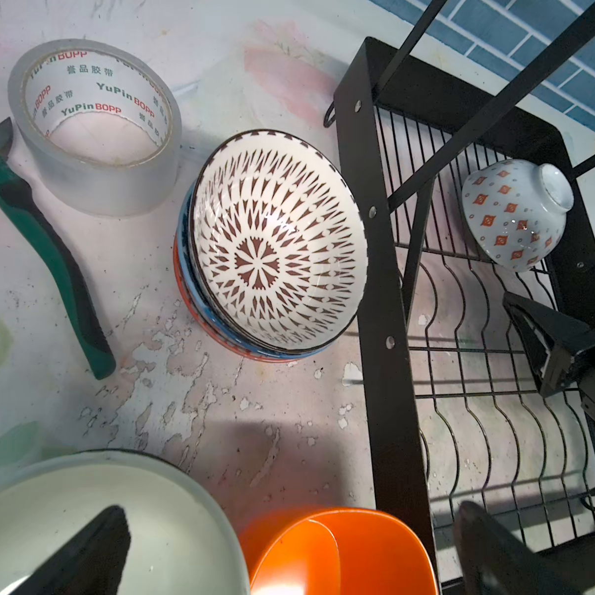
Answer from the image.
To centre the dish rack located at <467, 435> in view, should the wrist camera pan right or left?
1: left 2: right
2
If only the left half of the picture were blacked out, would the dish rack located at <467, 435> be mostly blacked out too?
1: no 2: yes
1
